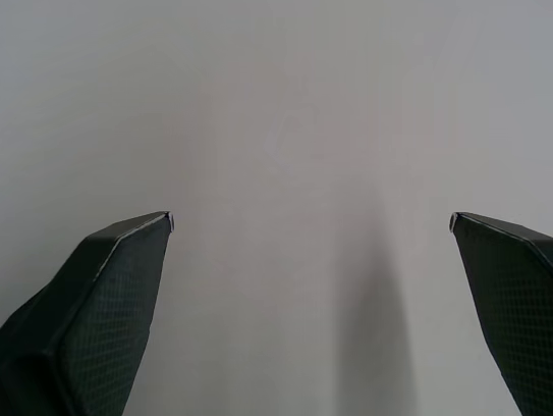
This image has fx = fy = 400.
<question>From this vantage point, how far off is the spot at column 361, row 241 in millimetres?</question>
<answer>123</answer>
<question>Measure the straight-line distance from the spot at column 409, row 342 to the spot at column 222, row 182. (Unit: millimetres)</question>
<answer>71</answer>
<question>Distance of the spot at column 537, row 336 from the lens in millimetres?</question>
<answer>65</answer>
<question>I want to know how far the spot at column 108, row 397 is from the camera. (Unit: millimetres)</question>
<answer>68</answer>
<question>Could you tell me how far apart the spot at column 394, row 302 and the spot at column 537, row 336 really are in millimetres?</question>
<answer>52</answer>
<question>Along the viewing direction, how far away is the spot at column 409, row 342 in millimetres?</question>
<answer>111</answer>
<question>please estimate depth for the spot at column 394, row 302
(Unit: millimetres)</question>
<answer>116</answer>
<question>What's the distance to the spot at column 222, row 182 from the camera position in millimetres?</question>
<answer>122</answer>
